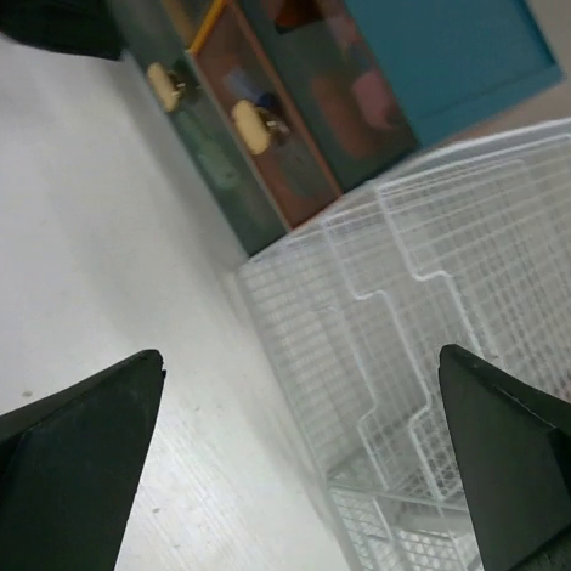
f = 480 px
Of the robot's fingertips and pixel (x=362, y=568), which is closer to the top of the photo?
the robot's fingertips
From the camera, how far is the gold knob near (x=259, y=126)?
around 35.1 cm
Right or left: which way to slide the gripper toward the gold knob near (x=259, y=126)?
left
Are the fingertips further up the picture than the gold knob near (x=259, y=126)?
no
